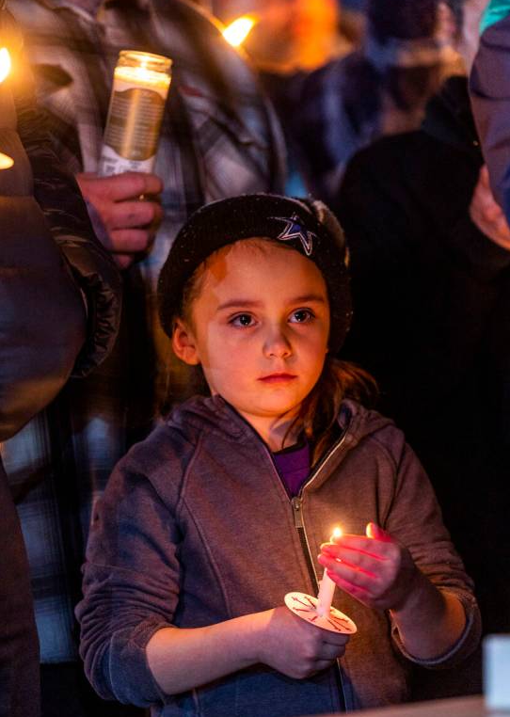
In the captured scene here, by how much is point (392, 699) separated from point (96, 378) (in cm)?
94

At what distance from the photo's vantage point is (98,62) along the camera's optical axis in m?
4.17

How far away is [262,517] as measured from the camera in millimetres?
3352

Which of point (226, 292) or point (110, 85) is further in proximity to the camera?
point (110, 85)

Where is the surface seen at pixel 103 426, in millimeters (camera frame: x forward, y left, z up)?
(3926, 263, -118)

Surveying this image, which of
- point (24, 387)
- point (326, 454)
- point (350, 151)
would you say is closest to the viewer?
point (24, 387)

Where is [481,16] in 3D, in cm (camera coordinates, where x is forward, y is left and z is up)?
(464, -46, 70)

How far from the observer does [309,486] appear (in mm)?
3389

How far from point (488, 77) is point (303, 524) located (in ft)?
2.59

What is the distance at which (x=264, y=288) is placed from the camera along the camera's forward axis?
3500mm

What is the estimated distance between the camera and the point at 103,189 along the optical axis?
3755 mm

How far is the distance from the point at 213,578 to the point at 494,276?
1.19 metres

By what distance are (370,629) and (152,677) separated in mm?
395

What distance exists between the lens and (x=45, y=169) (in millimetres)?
3452

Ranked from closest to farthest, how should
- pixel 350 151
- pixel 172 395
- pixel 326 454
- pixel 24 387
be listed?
pixel 24 387
pixel 326 454
pixel 172 395
pixel 350 151

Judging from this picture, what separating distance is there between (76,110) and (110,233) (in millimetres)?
301

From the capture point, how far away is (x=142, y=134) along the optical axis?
3.71 metres

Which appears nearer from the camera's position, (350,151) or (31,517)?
(31,517)

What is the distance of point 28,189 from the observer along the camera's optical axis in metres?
3.09

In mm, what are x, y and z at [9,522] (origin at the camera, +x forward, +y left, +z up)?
(3055, 330, -221)

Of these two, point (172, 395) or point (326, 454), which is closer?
point (326, 454)

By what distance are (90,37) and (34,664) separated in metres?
1.48

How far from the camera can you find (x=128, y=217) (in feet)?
12.6
